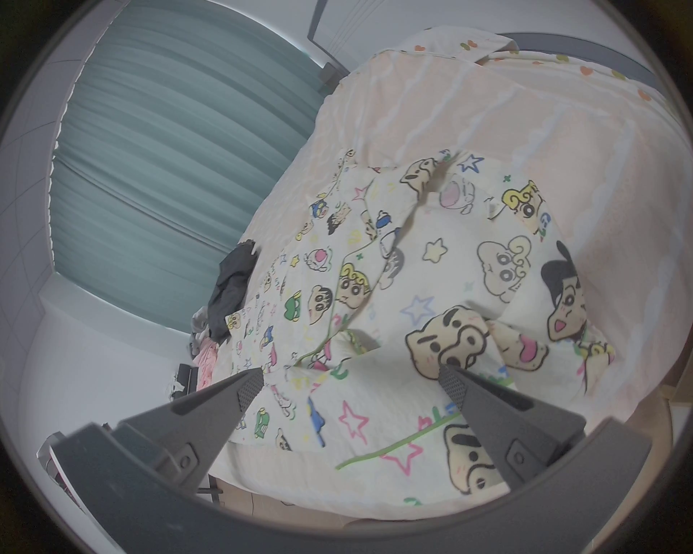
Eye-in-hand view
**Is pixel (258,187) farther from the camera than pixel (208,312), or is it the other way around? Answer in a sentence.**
Pixel (258,187) is the farther one.

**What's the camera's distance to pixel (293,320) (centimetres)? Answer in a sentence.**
It's roughly 25.9 cm from the lens.

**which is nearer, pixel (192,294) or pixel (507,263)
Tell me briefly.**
Going with pixel (507,263).

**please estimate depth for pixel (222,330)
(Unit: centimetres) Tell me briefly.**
About 49.1 cm.

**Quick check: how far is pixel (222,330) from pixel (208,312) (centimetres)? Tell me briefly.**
Around 9.2 cm.

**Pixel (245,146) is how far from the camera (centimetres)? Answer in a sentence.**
That's 113.3 cm.

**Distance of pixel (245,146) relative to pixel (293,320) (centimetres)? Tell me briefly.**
153.2 cm

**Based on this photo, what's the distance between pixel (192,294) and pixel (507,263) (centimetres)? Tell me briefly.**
Approximately 247.9 cm.

